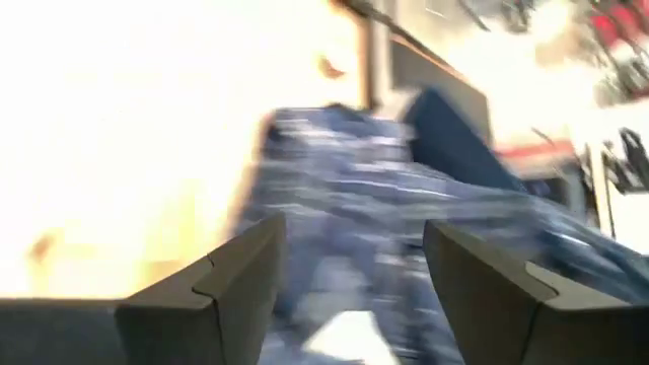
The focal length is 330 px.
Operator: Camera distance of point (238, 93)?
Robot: approx. 455 millimeters
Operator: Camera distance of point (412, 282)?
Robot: approx. 171 millimeters
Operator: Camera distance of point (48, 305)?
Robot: approx. 35 millimeters
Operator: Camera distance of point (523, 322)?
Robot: approx. 63 millimeters
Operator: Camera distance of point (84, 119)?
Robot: approx. 328 millimeters
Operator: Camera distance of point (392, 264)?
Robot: approx. 174 millimeters
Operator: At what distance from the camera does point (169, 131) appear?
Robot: approx. 380 millimeters
